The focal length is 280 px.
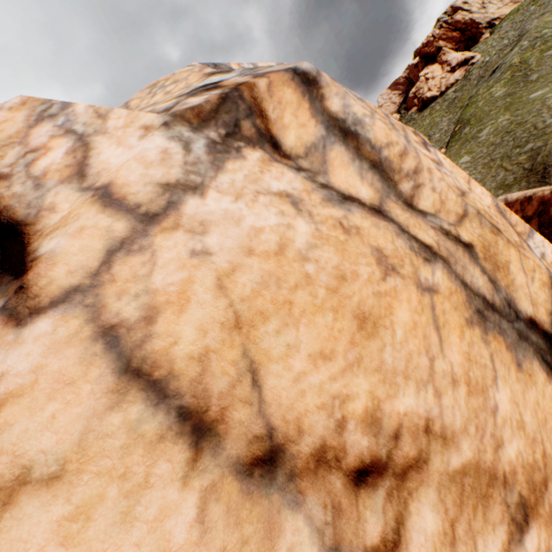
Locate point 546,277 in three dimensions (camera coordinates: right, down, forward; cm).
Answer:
(591, 3, 604)

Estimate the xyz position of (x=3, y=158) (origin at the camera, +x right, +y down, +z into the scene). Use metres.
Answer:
(-3.29, -1.42, 3.33)

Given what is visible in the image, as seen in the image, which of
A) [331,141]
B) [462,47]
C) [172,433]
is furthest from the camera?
[462,47]

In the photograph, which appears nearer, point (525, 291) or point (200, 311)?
point (200, 311)

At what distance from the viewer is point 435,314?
3926mm

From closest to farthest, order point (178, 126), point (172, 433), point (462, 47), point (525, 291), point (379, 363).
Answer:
point (172, 433)
point (379, 363)
point (178, 126)
point (525, 291)
point (462, 47)

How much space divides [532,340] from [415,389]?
11.0ft

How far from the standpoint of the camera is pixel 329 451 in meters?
2.56

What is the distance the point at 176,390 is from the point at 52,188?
2.82 meters

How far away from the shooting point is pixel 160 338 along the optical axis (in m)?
2.26

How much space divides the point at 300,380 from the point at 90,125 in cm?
414

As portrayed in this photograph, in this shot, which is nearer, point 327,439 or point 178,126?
point 327,439

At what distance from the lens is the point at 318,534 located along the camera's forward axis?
2180 millimetres

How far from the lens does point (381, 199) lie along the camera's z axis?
4707 mm

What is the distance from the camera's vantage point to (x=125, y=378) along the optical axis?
6.74ft

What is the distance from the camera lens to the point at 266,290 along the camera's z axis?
285cm

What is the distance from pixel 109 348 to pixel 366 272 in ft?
9.58

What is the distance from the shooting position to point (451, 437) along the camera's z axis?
10.9 feet

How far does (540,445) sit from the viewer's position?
408cm

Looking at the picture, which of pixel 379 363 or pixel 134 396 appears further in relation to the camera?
pixel 379 363

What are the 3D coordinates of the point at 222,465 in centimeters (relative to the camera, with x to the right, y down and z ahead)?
(-40, 140, 204)

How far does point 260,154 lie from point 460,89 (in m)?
68.3

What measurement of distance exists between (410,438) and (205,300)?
8.90 ft
